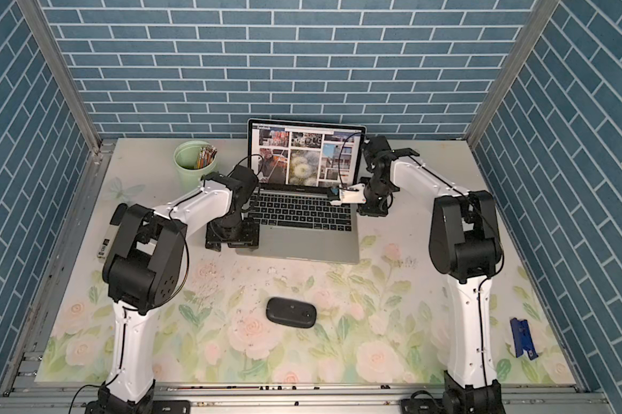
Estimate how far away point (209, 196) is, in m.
0.684
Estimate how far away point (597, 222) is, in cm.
79.3
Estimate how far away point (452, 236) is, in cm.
62.3
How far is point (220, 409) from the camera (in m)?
0.775
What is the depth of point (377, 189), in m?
0.906
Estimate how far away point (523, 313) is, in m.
0.902
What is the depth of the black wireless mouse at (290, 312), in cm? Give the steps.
Edges: (265, 309), (316, 316)
Real size ≈ 11.2 cm
Size in pixels = √((316 - 265)² + (316 - 309)²) = 51 px
Focal length ≈ 390 px
Distance from the camera = focal length × real size / size in pixels = 390 × 11.2 / 51 = 85.6 cm
